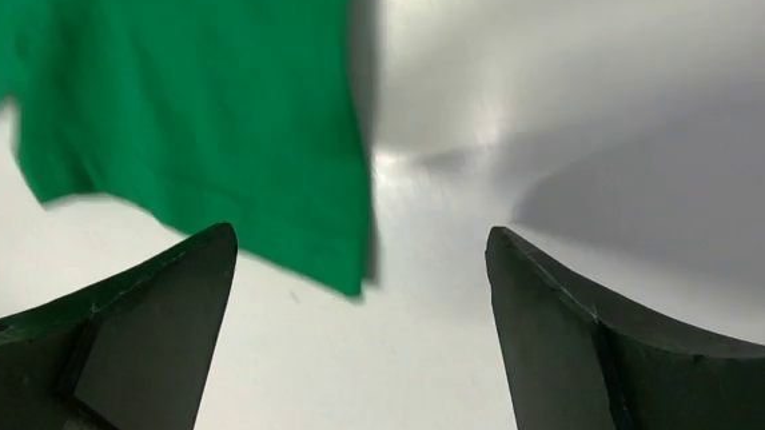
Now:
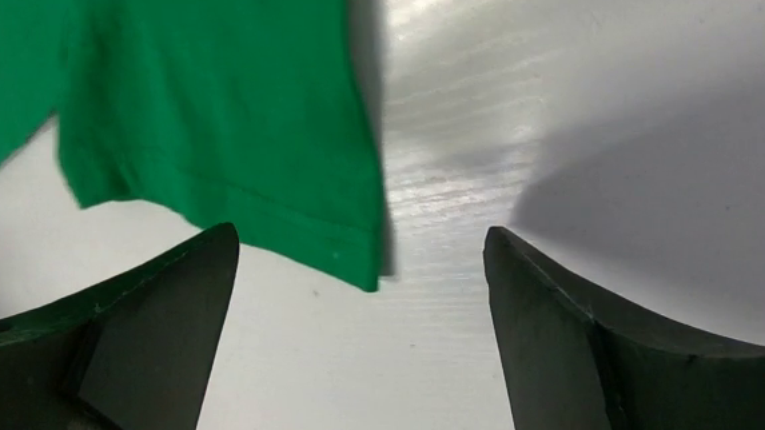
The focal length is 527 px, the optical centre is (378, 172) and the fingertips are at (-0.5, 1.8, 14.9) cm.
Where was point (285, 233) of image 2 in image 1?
[267, 236]
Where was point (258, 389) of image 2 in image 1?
[230, 385]
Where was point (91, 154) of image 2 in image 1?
[52, 146]
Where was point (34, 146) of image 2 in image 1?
out of view
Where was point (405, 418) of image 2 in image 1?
[382, 415]
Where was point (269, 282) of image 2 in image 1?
[245, 283]
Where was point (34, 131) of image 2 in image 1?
out of view
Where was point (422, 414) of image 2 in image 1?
[400, 411]
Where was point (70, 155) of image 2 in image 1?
[30, 149]
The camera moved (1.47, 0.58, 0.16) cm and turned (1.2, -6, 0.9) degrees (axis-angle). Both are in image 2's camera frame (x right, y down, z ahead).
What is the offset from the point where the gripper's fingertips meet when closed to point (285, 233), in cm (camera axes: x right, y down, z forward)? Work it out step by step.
In image 1: (267, 236)
Lens distortion: small
Corrected for the turn = (267, 236) rotated by (-1.2, 6, -0.9) degrees = (324, 247)
Disparity in x = 324 - 285 = 39 px
Pixels from centre = 324 - 378 = -54 px
Depth = (focal length · move right - pixels from centre · move ahead) / disparity = (527 · 1.47 - (-54) · 0.16) / 39 = (774.69 - (-8.64)) / 39 = 783.33 / 39 = 20.1 cm
Right of the camera = (x - centre x) · depth / focal length = (285 - 378) · 20.1 / 527 = -3.5 cm
Down from the camera = (y - centre y) · depth / focal length = (233 - 172) · 20.1 / 527 = 2.3 cm
From the fingertips = (right, down, depth) - fingertips = (-3.5, 2.3, 20.1) - (-0.5, 1.8, 14.9) = (-3.0, 0.5, 5.2) cm
Would the fingertips close on that exact spot? no
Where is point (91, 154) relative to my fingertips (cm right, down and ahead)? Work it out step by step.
In image 1: (52, 146)
Lens distortion: small
Corrected for the turn = (52, 146) rotated by (-1.2, 6, -0.9) degrees = (124, 163)
Disparity in x = 124 - 91 = 33 px
Pixels from centre = 124 - 378 = -254 px
Depth = (focal length · move right - pixels from centre · move ahead) / disparity = (527 · 1.47 - (-254) · 0.16) / 33 = (774.69 - (-40.64)) / 33 = 815.33 / 33 = 24.7 cm
Right of the camera ≈ -13.6 cm
Down from the camera ≈ -0.9 cm
From the fingertips = (right, down, depth) - fingertips = (-13.6, -0.9, 24.7) - (-0.5, 1.8, 14.9) = (-13.1, -2.7, 9.8) cm
Would the fingertips close on that exact spot? no
